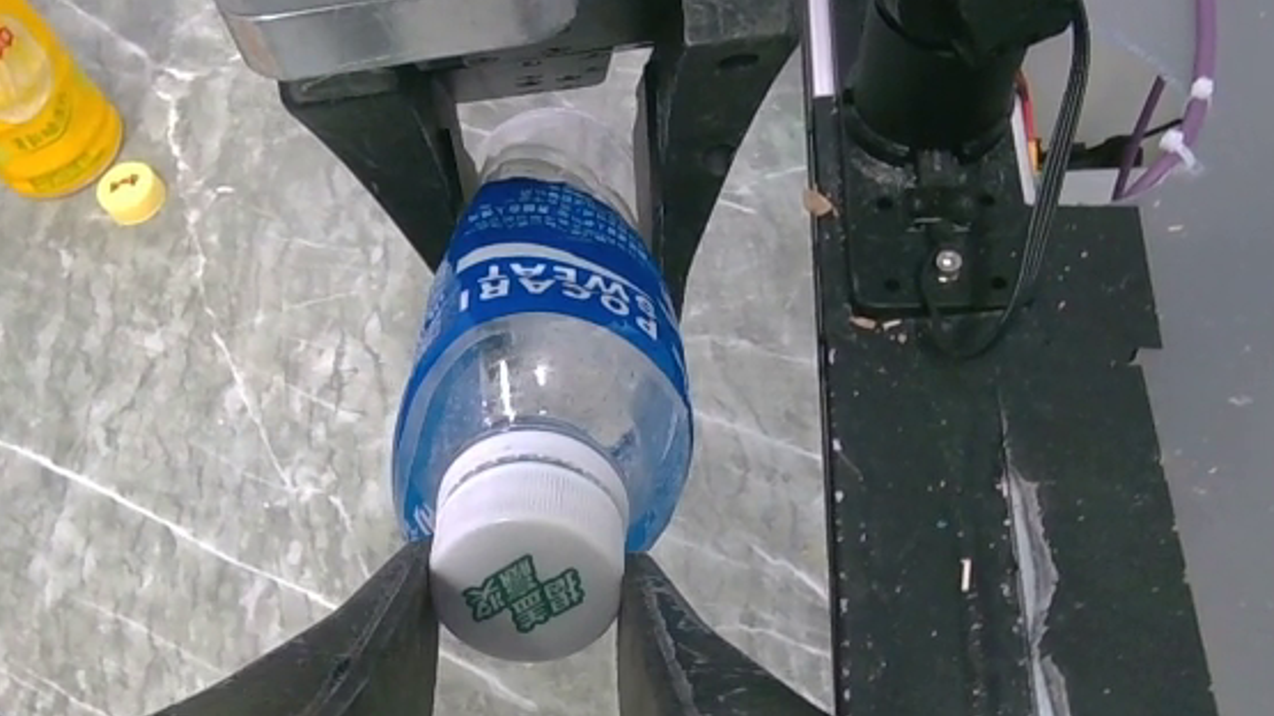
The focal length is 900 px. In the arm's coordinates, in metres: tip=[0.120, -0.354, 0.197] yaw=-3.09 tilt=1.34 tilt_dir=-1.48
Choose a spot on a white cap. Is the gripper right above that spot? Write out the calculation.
White cap: pixel (531, 503)
Where the gripper would land: (535, 571)
Gap right in the picture ~ 0.004 m
Gap up in the picture ~ 0.001 m
Picture right, in the arm's axes = (cos(yaw), sin(yaw)) = (cos(-3.09), sin(-3.09)) = (-0.999, -0.052)
Picture up, in the arm's axes = (-sin(yaw), cos(yaw)) = (0.052, -0.999)
Move = gap right * picture right + gap up * picture up = 0.004 * (-0.999, -0.052) + 0.001 * (0.052, -0.999) = (-0.004, -0.001) m
Goal = tip + move = (0.120, -0.354) + (-0.004, -0.001) = (0.116, -0.355) m
Distance to move = sqrt((-0.004)**2 + (-0.001)**2) = 0.004 m
Lined up (within 0.02 m)? 0.004 < 0.02, so yes
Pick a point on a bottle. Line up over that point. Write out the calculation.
Bottle: pixel (540, 460)
Where the gripper would land: (535, 571)
Gap right in the picture ~ 0.004 m
Gap up in the picture ~ 0.009 m
Picture right, in the arm's axes = (cos(yaw), sin(yaw)) = (cos(-3.09), sin(-3.09)) = (-0.999, -0.052)
Picture up, in the arm's axes = (-sin(yaw), cos(yaw)) = (0.052, -0.999)
Move = gap right * picture right + gap up * picture up = 0.004 * (-0.999, -0.052) + 0.009 * (0.052, -0.999) = (-0.004, -0.009) m
Goal = tip + move = (0.120, -0.354) + (-0.004, -0.009) = (0.116, -0.363) m
Distance to move = sqrt((-0.004)**2 + (-0.009)**2) = 0.010 m
Lined up already (within 0.02 m)? 0.010 < 0.02, so yes
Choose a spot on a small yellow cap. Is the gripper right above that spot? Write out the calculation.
Small yellow cap: pixel (131, 193)
Where the gripper would land: (535, 571)
Gap right in the picture ~ -0.238 m
Gap up in the picture ~ 0.257 m
Picture right, in the arm's axes = (cos(yaw), sin(yaw)) = (cos(-3.09), sin(-3.09)) = (-0.999, -0.052)
Picture up, in the arm's axes = (-sin(yaw), cos(yaw)) = (0.052, -0.999)
Move = gap right * picture right + gap up * picture up = -0.238 * (-0.999, -0.052) + 0.257 * (0.052, -0.999) = (0.251, -0.244) m
Goal = tip + move = (0.120, -0.354) + (0.251, -0.244) = (0.371, -0.598) m
Distance to move = sqrt(0.251**2 + (-0.244)**2) = 0.350 m
Lined up (within 0.02 m)? 0.350 >= 0.02, so no
